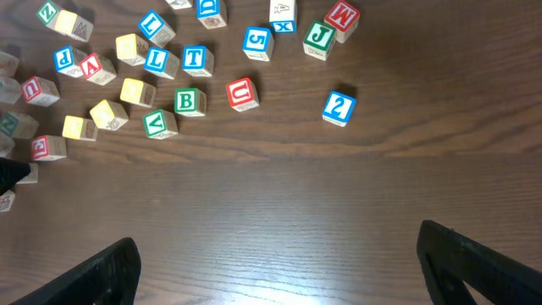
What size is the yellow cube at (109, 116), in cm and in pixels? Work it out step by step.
True size ≈ 4.1 cm
Opposite edges: (100, 103), (118, 129)
Apparent size = sqrt((118 - 100)^2 + (129 - 103)^2) = 32 px
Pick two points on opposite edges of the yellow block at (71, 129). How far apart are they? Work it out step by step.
True size ≈ 2.9 cm
Opposite edges: (70, 137), (75, 116)
Apparent size = sqrt((75 - 70)^2 + (137 - 116)^2) = 22 px
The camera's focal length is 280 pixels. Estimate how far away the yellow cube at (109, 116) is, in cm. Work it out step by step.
Depth = focal length * true size / apparent size = 280 * 4.1 / 32 = 35.9 cm
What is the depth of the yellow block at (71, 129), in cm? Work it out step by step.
Depth = focal length * true size / apparent size = 280 * 2.9 / 22 = 36.9 cm
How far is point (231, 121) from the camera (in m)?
0.36
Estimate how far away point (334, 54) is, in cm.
34.3
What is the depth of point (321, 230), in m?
0.33
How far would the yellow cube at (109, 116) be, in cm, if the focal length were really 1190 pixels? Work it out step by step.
Depth = focal length * true size / apparent size = 1190 * 4.1 / 32 = 152.5 cm
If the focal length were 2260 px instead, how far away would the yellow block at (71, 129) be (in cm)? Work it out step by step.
Depth = focal length * true size / apparent size = 2260 * 2.9 / 22 = 297.9 cm
